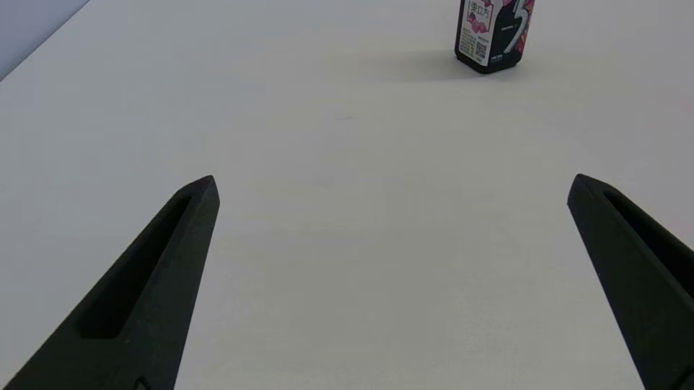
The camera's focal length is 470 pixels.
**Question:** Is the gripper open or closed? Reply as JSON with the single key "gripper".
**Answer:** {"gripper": "open"}

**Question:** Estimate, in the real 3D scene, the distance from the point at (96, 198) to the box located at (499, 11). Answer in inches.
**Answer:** Somewhere around 11.3 inches.

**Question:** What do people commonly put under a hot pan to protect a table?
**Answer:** A trivet

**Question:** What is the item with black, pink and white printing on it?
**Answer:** It is a small printed package, with a black base and pink and white graphics.

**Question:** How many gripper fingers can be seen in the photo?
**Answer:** Two gripper fingers can be seen.

